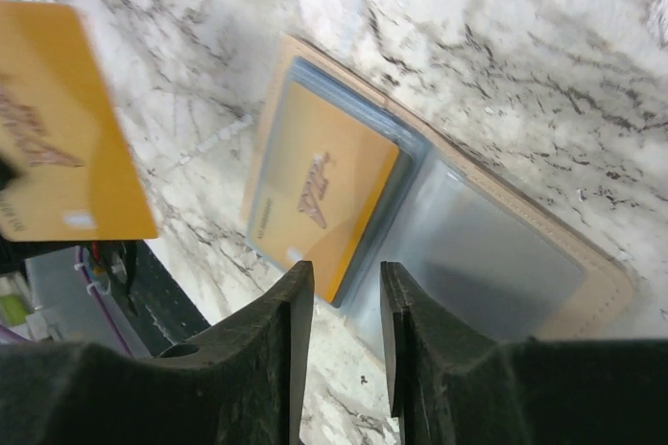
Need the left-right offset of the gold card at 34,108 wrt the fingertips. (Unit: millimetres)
Left: 88 millimetres.
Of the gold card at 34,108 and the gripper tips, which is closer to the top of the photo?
The gold card at 34,108.
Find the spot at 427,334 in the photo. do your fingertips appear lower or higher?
Higher.
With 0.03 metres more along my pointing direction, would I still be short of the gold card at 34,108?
No.
